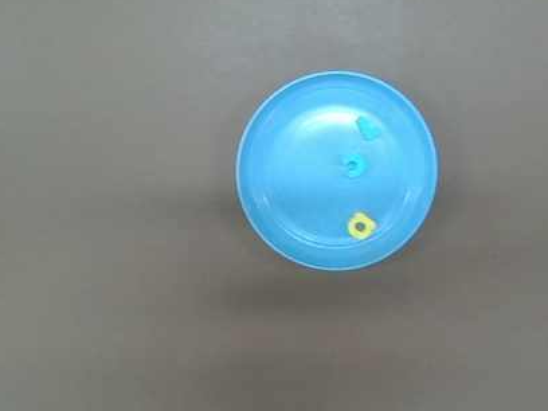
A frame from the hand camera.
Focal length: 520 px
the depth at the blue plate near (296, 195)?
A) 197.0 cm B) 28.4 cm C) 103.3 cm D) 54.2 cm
D) 54.2 cm
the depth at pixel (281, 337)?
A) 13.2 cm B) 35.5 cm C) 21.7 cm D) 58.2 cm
D) 58.2 cm
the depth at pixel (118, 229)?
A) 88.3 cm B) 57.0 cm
B) 57.0 cm
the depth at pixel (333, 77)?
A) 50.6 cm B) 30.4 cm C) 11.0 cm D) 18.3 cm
A) 50.6 cm
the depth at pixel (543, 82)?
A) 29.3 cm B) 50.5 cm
B) 50.5 cm
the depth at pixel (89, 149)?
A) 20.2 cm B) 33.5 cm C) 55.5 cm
C) 55.5 cm
